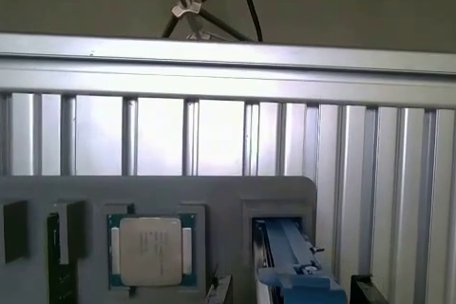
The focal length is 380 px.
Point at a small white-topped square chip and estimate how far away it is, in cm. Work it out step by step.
Position in the image: (151, 240)
Edges: (151, 218), (151, 285)
Size in the image = 285 - 218 = 67 px
Physical size ≈ 4.2 cm
Distance = focal length * physical size / size in the image = 380 * 4.2 / 67 = 23.8 cm
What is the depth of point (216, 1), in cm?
105.8
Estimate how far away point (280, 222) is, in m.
0.222
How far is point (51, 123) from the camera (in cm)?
24.6
